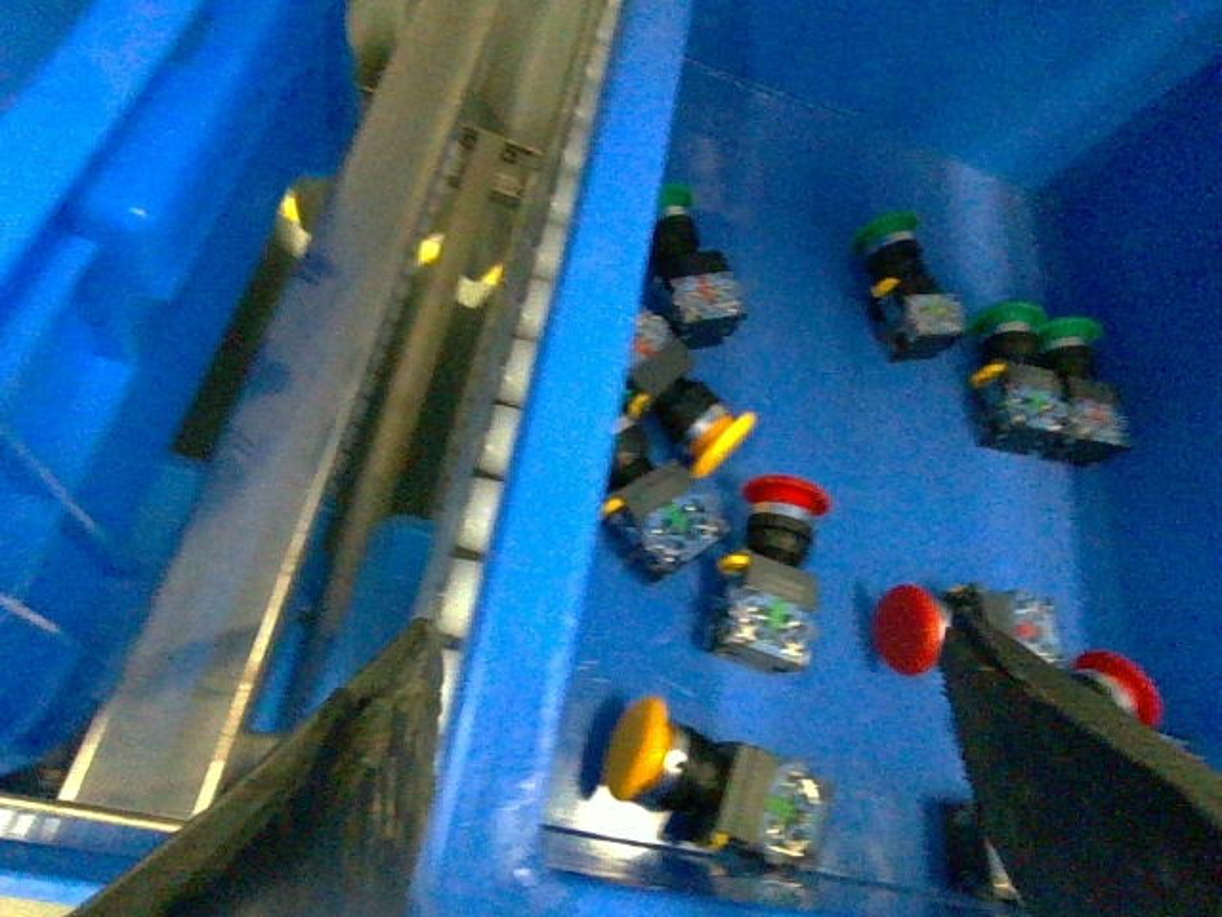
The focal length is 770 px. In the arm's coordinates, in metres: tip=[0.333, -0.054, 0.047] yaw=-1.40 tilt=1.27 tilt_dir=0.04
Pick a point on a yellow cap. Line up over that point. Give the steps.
Yellow cap: at (634, 765)
Going straight down, the gripper lands at: (553, 749)
Gap right in the image ≈ 0.069 m
Gap up in the image ≈ 0.044 m (as if seen from straight overhead; perspective puts the point's pixel below the landing spot)
Image right, in the arm's axes = (cos(yaw), sin(yaw)) = (cos(-1.40), sin(-1.40)) = (0.170, -0.985)
Image up, in the arm's axes = (-sin(yaw), cos(yaw)) = (0.985, 0.170)
Move = gap right × image right + gap up × image up = 0.069 × (0.170, -0.985) + 0.044 × (0.985, 0.170) = (0.055, -0.060) m
Target = tip + move = (0.333, -0.054) + (0.055, -0.060) = (0.388, -0.114) m
Length of the move = √(0.055² + (-0.060)²) = 0.081 m
Already lined up (within 0.02 m)? 0.081 ≥ 0.02, so no
